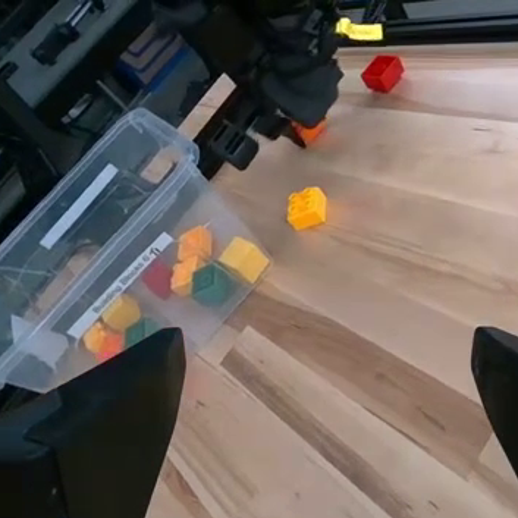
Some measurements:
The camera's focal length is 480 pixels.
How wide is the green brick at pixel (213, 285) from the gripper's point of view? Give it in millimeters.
Close to 35 mm.
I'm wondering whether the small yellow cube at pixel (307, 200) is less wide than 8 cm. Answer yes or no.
Yes
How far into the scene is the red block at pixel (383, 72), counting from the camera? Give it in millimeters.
Around 502 mm.
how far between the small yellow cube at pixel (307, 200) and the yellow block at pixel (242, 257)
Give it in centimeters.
Just about 8.6 cm.
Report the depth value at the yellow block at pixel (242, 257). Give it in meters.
I'd say 0.435 m.
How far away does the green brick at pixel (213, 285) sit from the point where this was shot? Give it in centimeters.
43.0 cm or so.
